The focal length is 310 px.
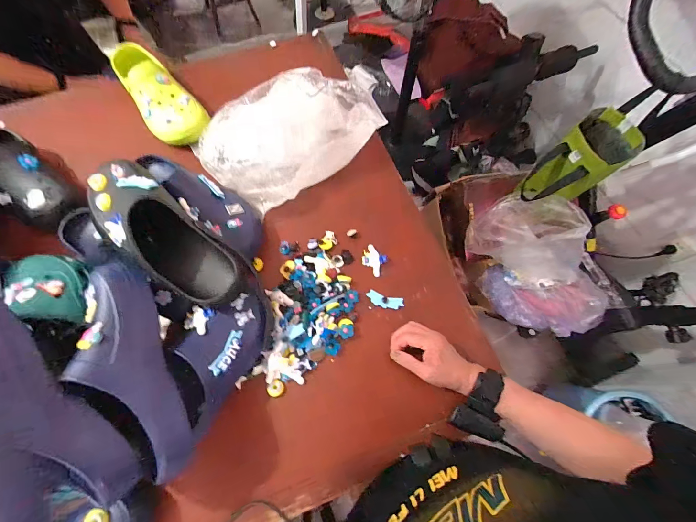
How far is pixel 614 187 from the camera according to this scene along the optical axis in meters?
1.011

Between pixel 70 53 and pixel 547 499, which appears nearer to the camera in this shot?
pixel 547 499

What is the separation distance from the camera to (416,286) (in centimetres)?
54.6

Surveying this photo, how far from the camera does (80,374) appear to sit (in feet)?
1.135

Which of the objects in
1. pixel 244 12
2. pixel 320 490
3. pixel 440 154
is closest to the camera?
pixel 320 490

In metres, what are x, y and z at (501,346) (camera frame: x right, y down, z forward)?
(0.656, 0.364, 1.323)

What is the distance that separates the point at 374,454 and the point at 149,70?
2.639 ft

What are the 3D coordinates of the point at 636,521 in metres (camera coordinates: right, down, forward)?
(0.264, 0.239, 0.284)

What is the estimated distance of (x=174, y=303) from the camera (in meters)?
0.485

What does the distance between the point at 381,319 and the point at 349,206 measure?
0.234 meters

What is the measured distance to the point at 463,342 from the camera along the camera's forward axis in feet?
1.657

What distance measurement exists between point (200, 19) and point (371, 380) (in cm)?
263.7

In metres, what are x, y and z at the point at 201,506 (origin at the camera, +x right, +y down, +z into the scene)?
(-0.203, 0.342, 0.431)

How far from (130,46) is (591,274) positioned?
1.249 meters

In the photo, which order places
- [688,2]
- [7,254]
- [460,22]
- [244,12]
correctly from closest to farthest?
[7,254] < [688,2] < [460,22] < [244,12]

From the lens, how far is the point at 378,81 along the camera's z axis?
5.289ft

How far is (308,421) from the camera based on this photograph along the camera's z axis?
1.543 ft

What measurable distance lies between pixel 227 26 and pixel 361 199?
2.152 meters

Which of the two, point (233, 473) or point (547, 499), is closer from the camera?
point (547, 499)

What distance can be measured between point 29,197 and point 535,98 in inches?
62.78

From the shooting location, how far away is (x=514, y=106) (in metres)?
1.013

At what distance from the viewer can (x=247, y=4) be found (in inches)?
76.20

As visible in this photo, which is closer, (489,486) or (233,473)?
(489,486)
